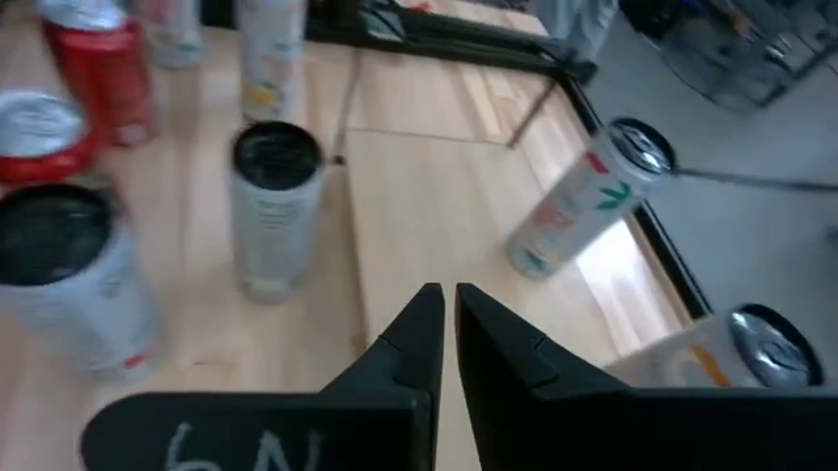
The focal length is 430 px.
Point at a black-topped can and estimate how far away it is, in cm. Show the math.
Pixel: (274, 204)
Edge pixels: (232, 211), (316, 211)
Span in the image = 316 - 232 = 84 px
Physical span ≈ 5.0 cm
Depth = focal length × physical span / span in the image = 430 × 5.0 / 84 = 25.6 cm
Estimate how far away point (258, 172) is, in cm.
24.1
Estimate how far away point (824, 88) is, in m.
3.56
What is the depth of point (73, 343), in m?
0.22
